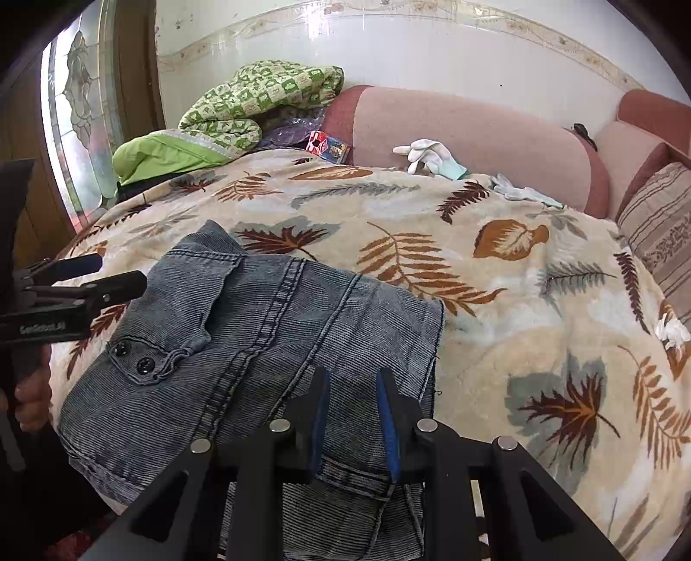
Operator: What's the z-distance of the point at 368,271 from the camera?
Robot: roughly 27.0 cm
Operator: Depth of the point at 199,193 from the viewer?
Robot: roughly 46.0 cm
Operator: I'd like to know the distance between the point at 156,360 and the point at 199,193.
Robot: roughly 47.2 cm
Operator: So how far away from us is the point at 129,270 in this picture?
Robot: roughly 26.8 cm
Operator: How far into the scene is the point at 264,521, counting from the camera?
Robot: roughly 4.0 cm
